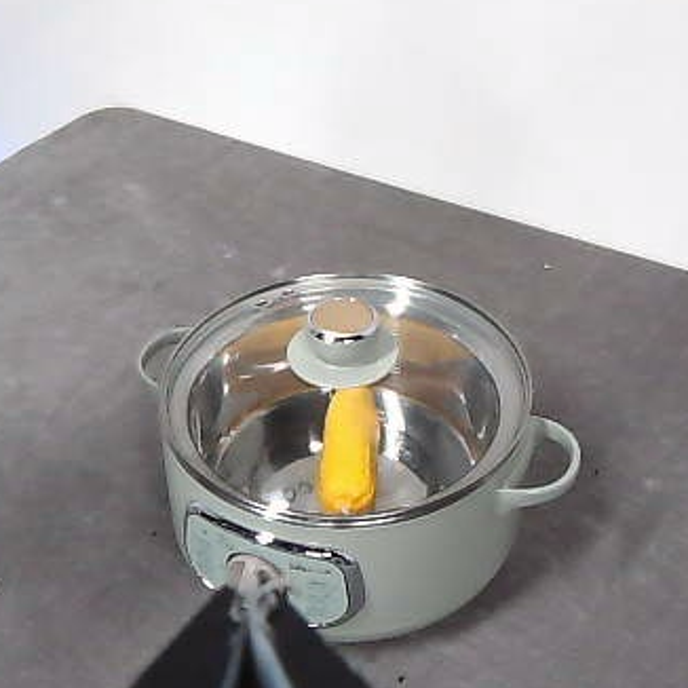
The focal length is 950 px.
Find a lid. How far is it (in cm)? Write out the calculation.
Pixel: (378, 368)
Edges: (163, 400), (528, 400)
Size in the image = 528 - 163 = 365 px
True size ~ 23.4 cm
Distance = focal length * true size / size in the image = 950 * 23.4 / 365 = 60.9 cm
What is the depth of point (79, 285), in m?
0.94
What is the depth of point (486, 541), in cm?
58.6
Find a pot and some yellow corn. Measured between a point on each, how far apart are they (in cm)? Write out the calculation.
Pot: pixel (252, 467), depth ~ 70.4 cm
Yellow corn: pixel (347, 478), depth ~ 61.7 cm
Difference in the image plane ~ 6.2 cm
Depth difference = 70.4 - 61.7 = 8.7 cm
Distance = sqrt(difference in the image plane**2 + depth difference**2) = sqrt(6.2**2 + 8.7**2) = 10.7 cm
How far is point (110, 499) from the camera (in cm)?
73.9
